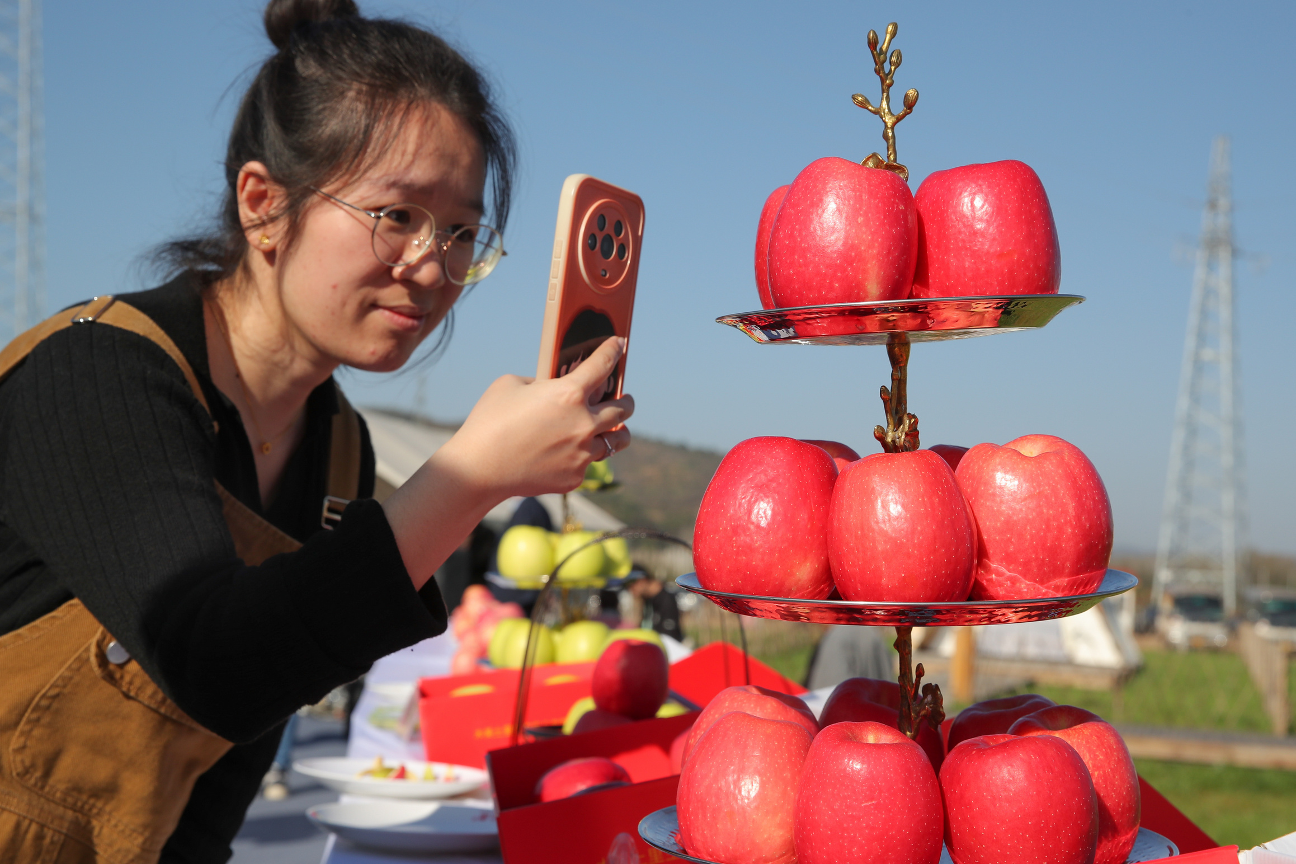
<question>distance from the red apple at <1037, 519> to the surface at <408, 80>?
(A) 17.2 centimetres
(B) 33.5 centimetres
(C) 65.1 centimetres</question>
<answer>C</answer>
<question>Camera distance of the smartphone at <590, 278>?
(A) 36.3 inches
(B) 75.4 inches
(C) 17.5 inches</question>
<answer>A</answer>
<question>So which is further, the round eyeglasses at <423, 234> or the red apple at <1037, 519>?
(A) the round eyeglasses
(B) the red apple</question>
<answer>A</answer>
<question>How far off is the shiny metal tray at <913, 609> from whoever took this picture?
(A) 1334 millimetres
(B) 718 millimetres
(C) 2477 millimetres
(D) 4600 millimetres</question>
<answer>B</answer>
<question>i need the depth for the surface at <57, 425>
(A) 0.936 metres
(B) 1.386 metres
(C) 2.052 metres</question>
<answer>A</answer>
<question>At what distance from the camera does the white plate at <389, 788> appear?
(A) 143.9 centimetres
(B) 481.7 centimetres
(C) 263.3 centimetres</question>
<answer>A</answer>
